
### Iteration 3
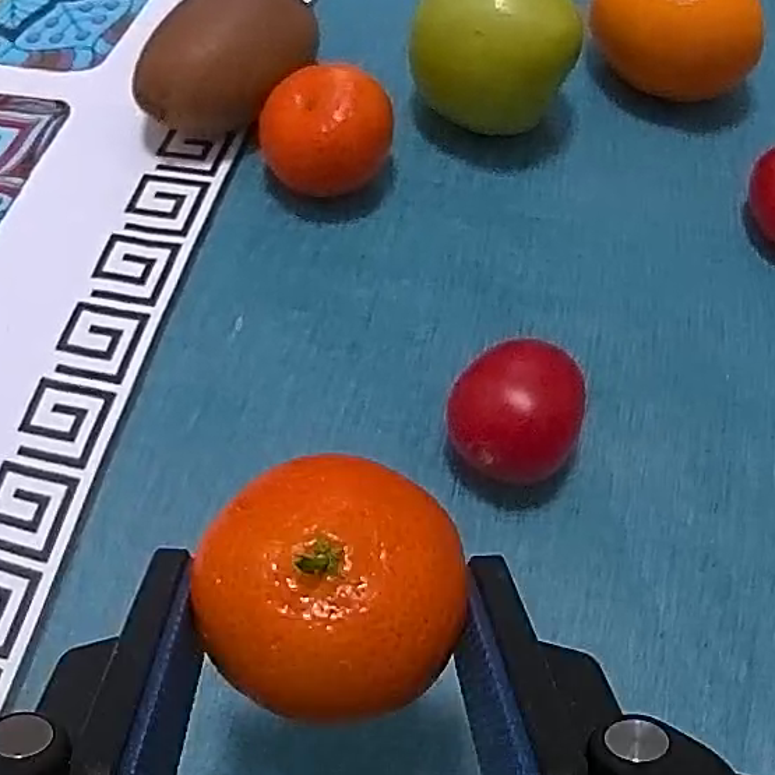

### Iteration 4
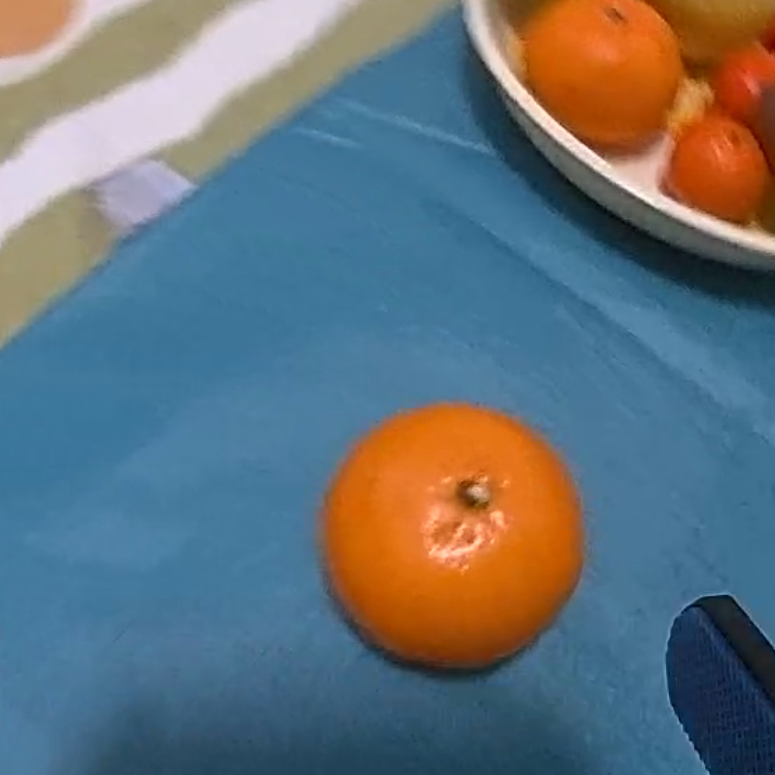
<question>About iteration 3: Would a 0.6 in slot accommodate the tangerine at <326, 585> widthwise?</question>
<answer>no</answer>
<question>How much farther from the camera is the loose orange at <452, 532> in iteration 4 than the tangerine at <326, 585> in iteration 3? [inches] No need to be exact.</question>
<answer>3 in</answer>
